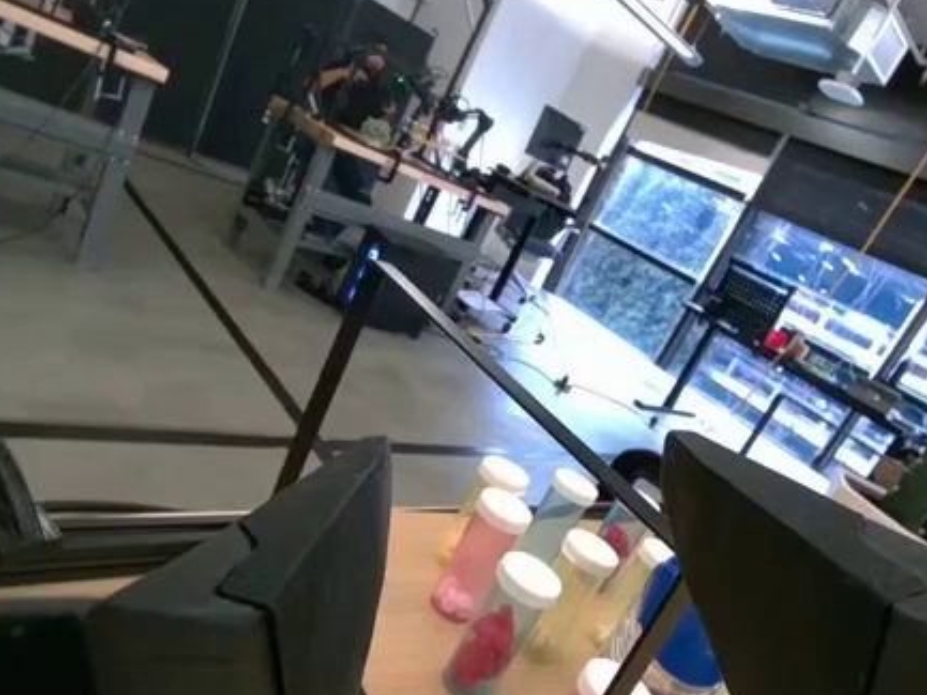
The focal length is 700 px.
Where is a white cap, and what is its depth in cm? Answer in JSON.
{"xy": [529, 582], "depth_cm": 27.4}
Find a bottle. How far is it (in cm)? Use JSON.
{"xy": [502, 520], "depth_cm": 31.3}
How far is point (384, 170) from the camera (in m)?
3.305
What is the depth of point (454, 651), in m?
0.310
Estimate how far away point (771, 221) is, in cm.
468.7
